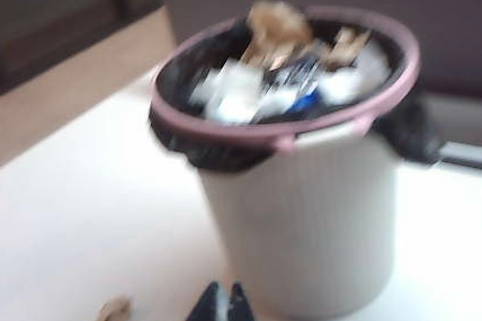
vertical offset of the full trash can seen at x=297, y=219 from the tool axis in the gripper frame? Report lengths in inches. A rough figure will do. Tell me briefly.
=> It's 9 inches down.
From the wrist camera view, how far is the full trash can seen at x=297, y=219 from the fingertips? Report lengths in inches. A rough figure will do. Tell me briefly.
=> Looks like 14 inches.
